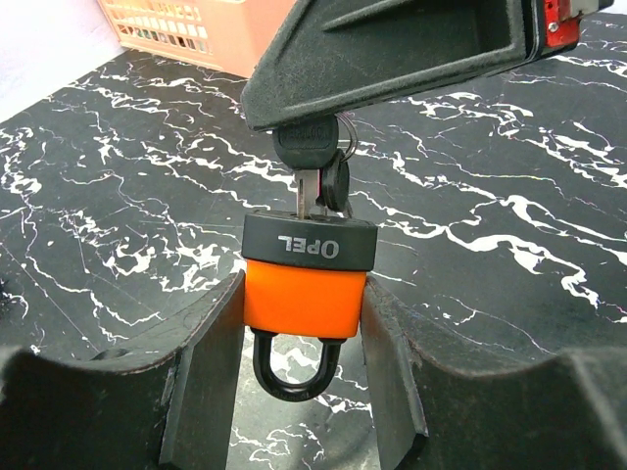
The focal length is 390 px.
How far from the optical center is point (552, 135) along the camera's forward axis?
1.048 ft

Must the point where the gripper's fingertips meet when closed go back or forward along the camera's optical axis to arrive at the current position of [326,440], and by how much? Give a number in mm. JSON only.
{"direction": "forward", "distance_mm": 51}

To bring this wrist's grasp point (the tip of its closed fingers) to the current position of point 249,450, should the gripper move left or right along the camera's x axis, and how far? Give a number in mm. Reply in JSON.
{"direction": "left", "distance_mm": 29}

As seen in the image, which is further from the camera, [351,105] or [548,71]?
[548,71]

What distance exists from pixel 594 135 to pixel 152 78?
0.51m

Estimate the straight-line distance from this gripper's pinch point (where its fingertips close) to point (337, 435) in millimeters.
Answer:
101

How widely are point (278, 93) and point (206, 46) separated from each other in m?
0.43

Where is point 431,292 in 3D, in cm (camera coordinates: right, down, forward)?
(8.0, 3.5, 24.5)

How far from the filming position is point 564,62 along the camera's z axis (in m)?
0.38

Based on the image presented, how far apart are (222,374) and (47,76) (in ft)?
2.02

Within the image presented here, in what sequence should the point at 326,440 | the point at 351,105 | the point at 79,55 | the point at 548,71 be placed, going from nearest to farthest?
the point at 351,105 → the point at 326,440 → the point at 548,71 → the point at 79,55

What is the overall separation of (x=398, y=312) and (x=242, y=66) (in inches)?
17.12

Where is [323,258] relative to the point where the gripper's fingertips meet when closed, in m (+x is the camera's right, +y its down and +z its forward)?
(0.007, -0.012, -0.025)

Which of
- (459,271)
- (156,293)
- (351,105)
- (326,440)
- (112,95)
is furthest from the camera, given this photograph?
(112,95)

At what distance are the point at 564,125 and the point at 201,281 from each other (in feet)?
1.07

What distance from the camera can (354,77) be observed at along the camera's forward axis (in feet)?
0.38

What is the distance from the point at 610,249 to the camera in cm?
24.3

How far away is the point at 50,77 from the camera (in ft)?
1.78

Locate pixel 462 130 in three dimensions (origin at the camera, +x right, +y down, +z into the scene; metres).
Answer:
(0.140, -0.096, 0.341)

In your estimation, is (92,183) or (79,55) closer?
(92,183)

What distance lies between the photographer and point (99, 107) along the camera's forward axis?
48.6 centimetres

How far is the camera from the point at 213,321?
0.10 metres

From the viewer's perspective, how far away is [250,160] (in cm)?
36.3

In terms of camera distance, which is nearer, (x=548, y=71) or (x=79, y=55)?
(x=548, y=71)

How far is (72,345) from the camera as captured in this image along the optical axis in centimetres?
26.3

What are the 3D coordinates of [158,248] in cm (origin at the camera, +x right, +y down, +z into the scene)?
(-11.9, 0.9, 30.9)

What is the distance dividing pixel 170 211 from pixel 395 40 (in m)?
0.27
